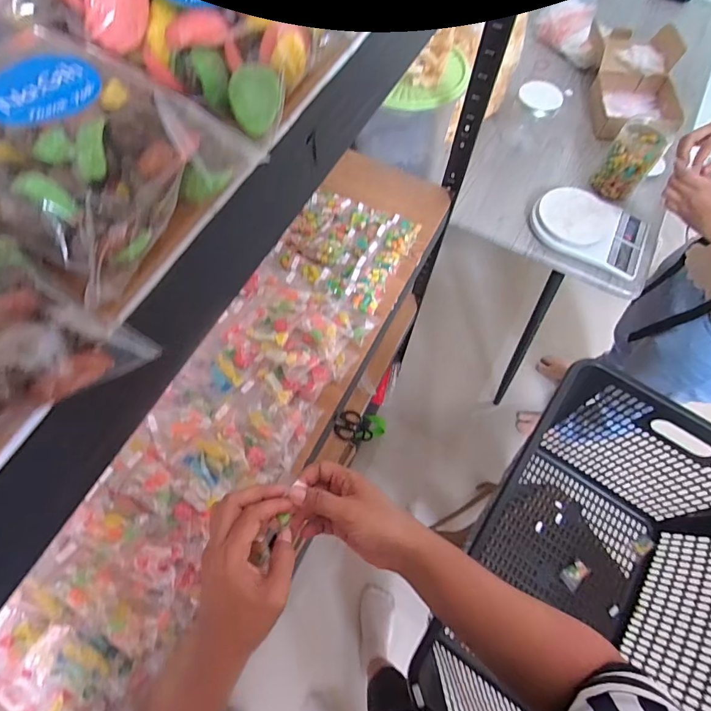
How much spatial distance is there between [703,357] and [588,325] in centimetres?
79.9

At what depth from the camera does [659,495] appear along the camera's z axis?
30.25 inches

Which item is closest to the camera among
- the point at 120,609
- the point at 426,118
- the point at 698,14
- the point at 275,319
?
the point at 120,609

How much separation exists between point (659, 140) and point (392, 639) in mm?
1260

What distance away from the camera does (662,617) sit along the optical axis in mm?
709

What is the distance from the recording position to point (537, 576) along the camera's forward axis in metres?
0.795

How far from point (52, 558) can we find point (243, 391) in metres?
0.263

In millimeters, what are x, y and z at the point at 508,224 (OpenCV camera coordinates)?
(293, -251, 801)

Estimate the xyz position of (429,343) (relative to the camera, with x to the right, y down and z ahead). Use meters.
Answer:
(0.262, -0.042, 1.470)

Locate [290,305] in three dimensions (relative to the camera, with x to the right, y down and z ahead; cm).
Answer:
(-9.2, -7.1, 58.9)

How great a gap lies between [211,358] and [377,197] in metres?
0.402

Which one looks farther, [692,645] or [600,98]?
[600,98]

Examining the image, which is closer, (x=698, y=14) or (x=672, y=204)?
(x=672, y=204)

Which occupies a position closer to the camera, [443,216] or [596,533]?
[443,216]

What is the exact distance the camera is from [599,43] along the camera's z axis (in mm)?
919

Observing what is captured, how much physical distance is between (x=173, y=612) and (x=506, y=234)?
785mm

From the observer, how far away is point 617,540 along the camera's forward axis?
31.94 inches

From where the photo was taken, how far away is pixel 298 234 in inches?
26.07

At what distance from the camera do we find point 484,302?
5.388 feet

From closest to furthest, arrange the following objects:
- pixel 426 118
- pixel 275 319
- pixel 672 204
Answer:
pixel 275 319 < pixel 672 204 < pixel 426 118

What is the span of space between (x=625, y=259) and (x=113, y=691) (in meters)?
0.947

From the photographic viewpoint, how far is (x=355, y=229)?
67.2 centimetres

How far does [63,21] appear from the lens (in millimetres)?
134
